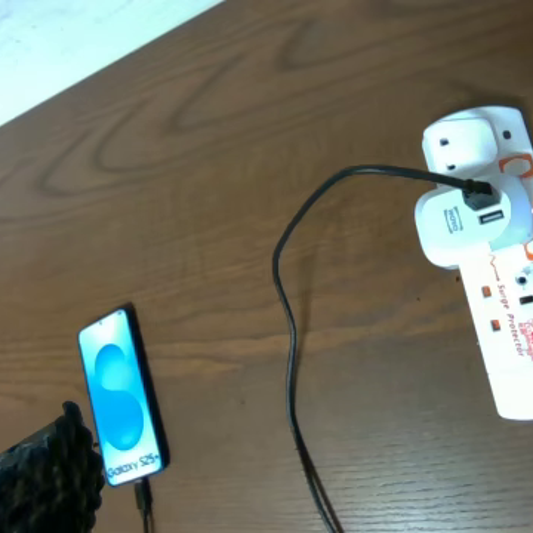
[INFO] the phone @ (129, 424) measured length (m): 0.16
